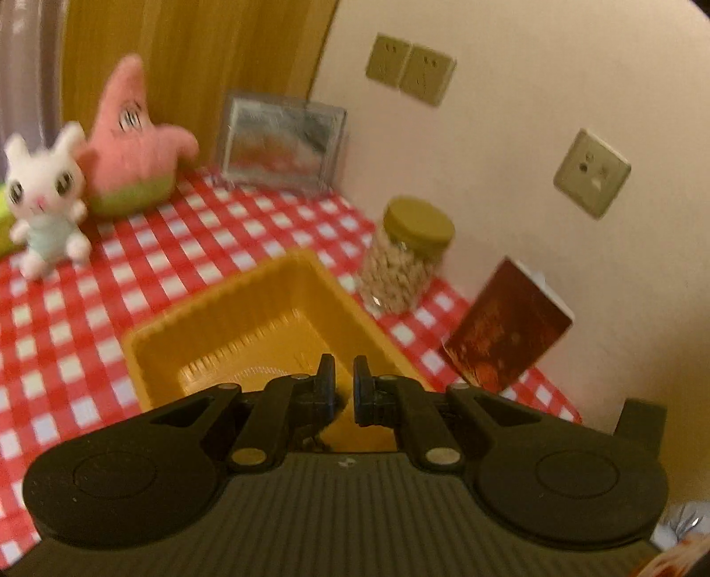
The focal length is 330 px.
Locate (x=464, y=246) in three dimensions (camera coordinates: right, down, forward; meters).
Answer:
(0.186, -0.055, 0.496)

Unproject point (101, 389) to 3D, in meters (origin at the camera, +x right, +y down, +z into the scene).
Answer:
(-0.245, 0.107, 0.251)

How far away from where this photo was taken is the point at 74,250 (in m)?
0.318

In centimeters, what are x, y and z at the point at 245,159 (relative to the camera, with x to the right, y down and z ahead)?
(-17.6, -21.2, 53.0)

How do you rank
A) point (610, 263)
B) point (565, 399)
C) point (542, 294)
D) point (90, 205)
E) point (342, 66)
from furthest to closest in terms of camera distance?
point (342, 66) → point (565, 399) → point (90, 205) → point (610, 263) → point (542, 294)

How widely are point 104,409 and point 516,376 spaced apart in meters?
0.438

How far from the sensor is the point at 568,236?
0.367 m

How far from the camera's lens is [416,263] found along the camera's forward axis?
0.398 meters

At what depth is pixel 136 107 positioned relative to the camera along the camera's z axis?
13.99 inches

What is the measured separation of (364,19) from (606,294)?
0.602 metres

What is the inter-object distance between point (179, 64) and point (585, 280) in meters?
0.688

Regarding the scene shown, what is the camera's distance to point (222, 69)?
45.8 cm

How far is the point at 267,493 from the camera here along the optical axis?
49 millimetres

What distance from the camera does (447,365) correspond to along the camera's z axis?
40.8cm

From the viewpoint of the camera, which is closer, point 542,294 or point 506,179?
point 542,294

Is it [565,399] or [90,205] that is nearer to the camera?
[90,205]

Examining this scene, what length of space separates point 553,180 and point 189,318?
1.489 feet

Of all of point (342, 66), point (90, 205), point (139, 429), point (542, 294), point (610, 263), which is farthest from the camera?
point (342, 66)

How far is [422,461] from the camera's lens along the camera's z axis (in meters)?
0.058

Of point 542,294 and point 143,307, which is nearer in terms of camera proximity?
point 542,294

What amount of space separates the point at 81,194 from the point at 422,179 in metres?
0.512

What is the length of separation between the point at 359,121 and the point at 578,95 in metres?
0.389

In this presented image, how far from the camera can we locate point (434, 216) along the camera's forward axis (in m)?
0.401
